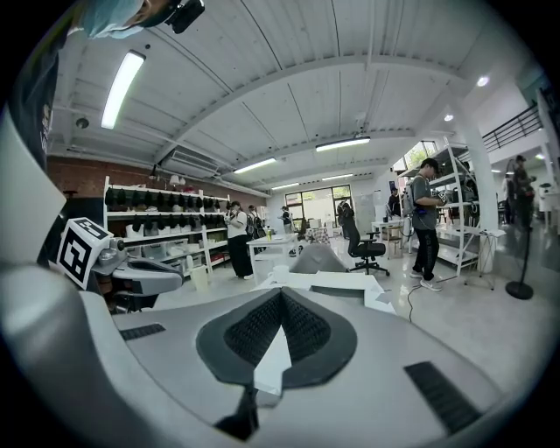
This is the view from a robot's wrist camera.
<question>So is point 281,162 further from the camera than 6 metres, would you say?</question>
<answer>No.</answer>
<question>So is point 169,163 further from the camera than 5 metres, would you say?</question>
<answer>No.</answer>
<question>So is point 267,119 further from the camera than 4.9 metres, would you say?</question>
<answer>No.</answer>
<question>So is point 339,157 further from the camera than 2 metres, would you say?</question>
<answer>Yes.</answer>
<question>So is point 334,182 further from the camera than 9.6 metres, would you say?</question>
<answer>No.</answer>
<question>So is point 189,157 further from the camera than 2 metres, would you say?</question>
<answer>Yes.</answer>
